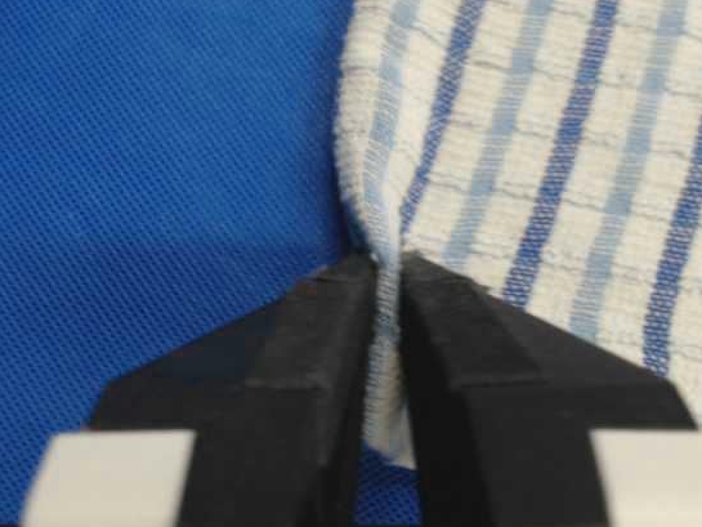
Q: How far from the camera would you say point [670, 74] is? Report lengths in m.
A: It's about 0.180 m away.
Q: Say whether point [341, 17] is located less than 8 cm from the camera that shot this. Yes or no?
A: no
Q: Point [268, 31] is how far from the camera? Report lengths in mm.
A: It's roughly 167 mm from the lens.
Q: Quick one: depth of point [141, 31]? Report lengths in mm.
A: Maybe 167 mm.
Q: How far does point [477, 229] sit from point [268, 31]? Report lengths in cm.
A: My estimate is 6.0 cm.
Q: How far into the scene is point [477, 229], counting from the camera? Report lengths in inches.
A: Point [477, 229] sits about 6.8 in away.
